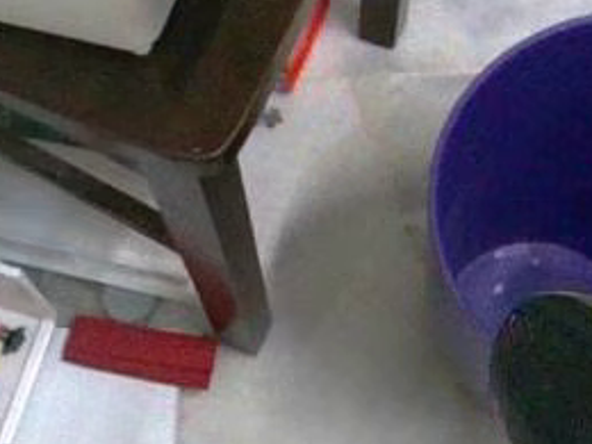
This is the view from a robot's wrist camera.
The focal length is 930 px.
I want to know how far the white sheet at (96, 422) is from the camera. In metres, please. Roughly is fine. The depth is 0.80 metres.
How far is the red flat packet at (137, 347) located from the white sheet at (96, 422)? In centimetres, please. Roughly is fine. Close to 8 centimetres.
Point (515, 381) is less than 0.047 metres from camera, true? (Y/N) N
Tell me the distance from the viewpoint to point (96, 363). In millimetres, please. About 812 millimetres from the camera.
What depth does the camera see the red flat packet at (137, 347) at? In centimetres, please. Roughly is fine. Somewhere near 82 centimetres.
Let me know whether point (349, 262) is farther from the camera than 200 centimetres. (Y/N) N
